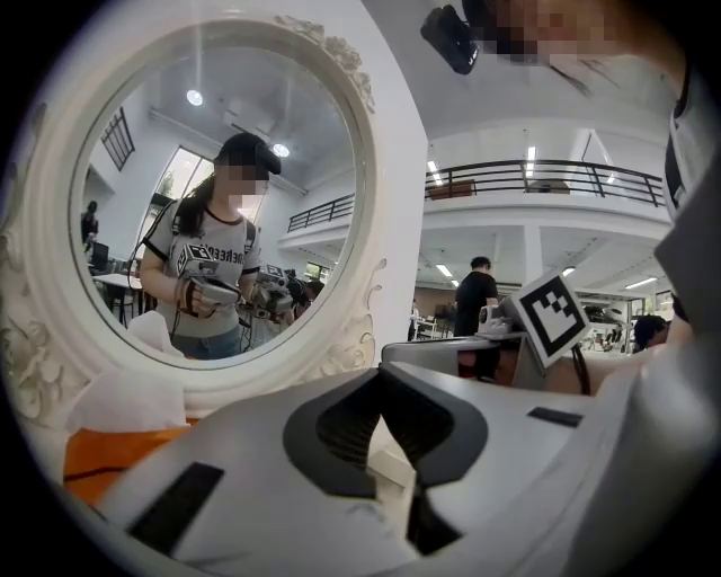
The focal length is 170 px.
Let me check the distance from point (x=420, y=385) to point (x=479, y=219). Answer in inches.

108.6 inches

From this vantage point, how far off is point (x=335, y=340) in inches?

12.0 inches

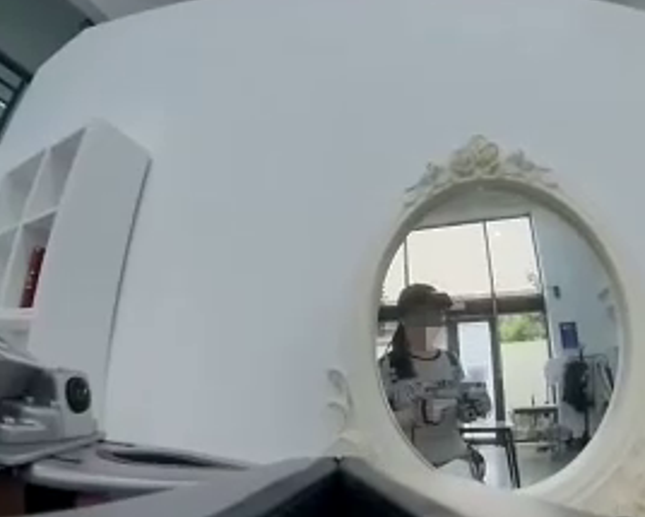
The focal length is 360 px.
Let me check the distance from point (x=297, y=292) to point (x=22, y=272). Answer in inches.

36.0 inches

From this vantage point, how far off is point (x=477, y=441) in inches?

21.9 inches

